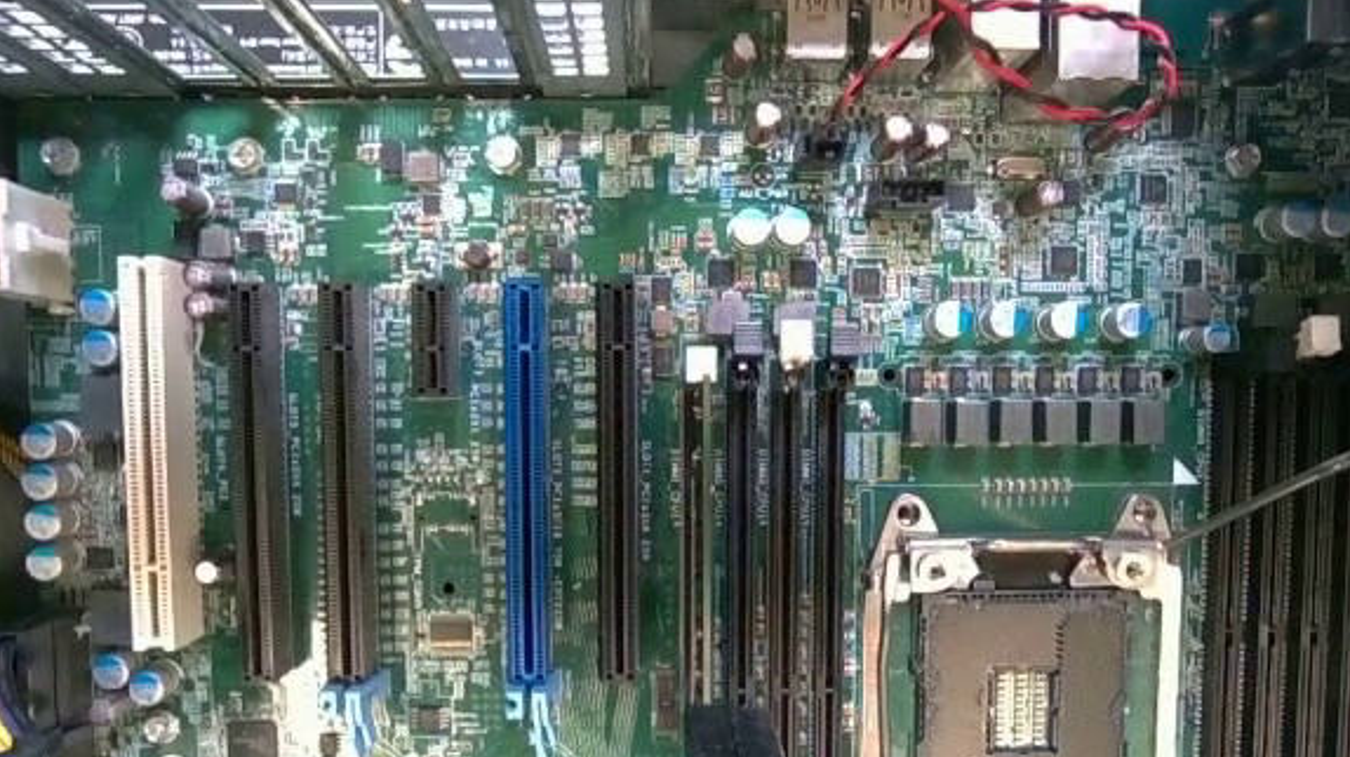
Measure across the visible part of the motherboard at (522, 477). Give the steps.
Real span ≈ 30.2 cm
Endpoints: (36, 495), (1336, 449)
Apparent span = sqrt((1336 - 36)^2 + (495 - 449)^2) = 1301 px
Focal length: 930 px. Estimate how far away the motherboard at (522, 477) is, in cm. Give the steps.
Distance = focal length * real span / apparent span = 930 * 30.2 / 1301 = 21.6 cm
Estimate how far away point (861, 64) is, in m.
0.205
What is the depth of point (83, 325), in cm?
21.3
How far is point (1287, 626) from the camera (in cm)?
22.3
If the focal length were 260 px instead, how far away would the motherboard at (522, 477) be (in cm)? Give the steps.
Distance = focal length * real span / apparent span = 260 * 30.2 / 1301 = 6.0 cm
